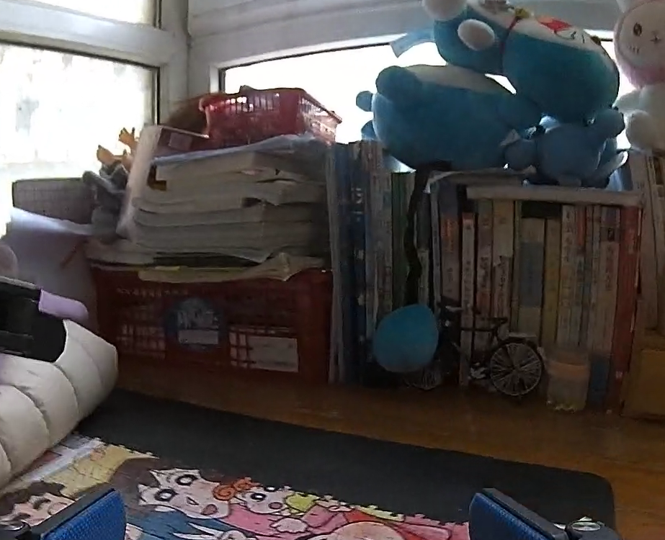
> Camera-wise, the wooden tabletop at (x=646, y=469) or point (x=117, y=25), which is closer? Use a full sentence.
Comparing the wooden tabletop at (x=646, y=469) with point (x=117, y=25), the nearer to the camera is the wooden tabletop at (x=646, y=469).
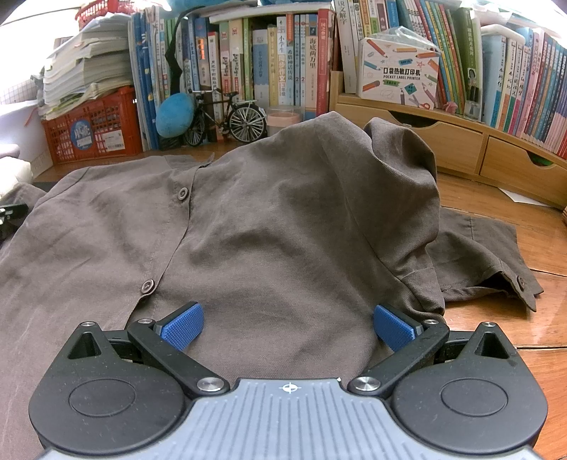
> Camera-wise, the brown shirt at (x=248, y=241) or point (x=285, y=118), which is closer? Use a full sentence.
Comparing the brown shirt at (x=248, y=241) with point (x=285, y=118), the nearer to the camera is the brown shirt at (x=248, y=241).
